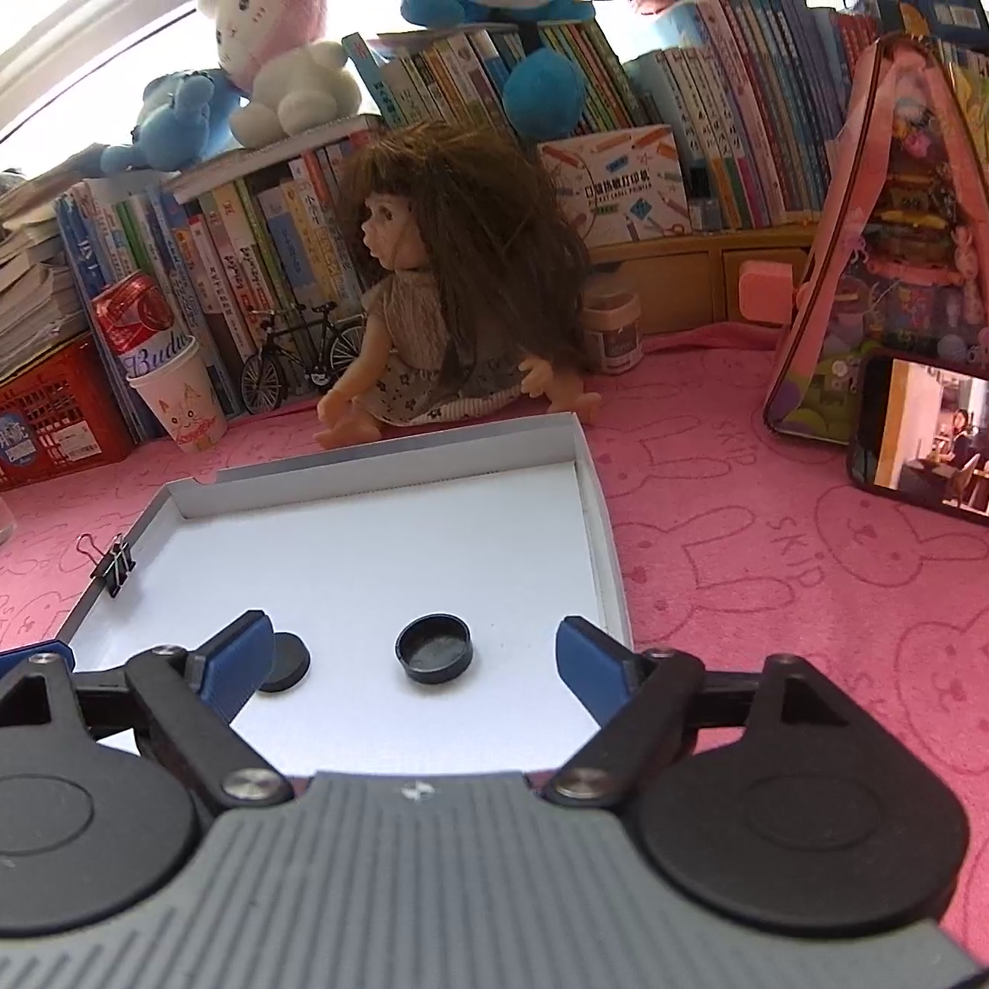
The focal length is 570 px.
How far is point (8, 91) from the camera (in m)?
0.53
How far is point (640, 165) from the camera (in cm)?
38.8
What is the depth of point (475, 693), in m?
0.23
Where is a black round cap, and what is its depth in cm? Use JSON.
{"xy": [433, 647], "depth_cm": 24.9}
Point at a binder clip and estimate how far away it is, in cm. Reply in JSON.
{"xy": [112, 564], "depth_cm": 32.8}
